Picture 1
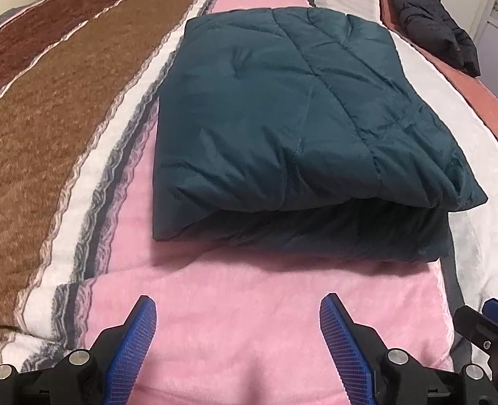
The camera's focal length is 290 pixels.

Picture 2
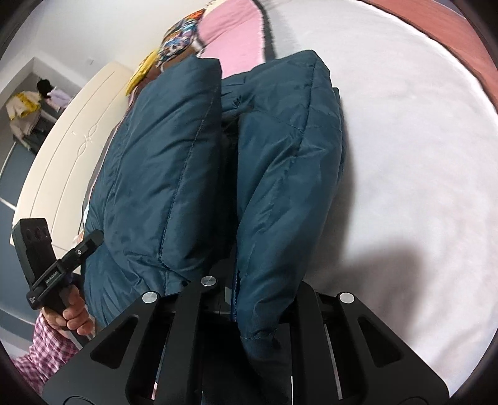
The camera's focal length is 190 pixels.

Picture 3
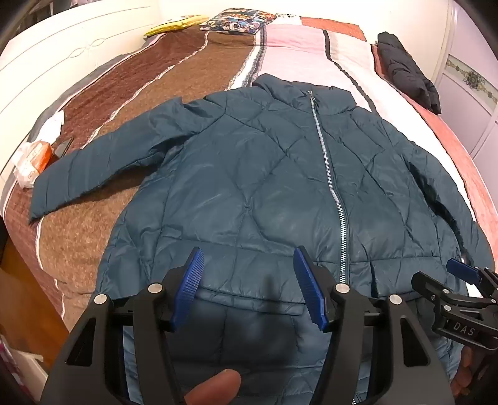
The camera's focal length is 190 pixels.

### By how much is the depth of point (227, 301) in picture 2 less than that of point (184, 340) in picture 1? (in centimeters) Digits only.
10.9

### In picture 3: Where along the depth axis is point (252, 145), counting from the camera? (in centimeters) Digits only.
25.5

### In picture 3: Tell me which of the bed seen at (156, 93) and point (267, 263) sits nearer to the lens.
point (267, 263)

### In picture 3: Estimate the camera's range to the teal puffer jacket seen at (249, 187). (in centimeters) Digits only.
21.5

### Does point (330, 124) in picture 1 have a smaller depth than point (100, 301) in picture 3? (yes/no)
No.

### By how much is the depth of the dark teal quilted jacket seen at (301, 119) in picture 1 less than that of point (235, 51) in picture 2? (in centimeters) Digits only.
29.4

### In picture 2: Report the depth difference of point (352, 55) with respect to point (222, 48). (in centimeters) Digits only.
-36.0

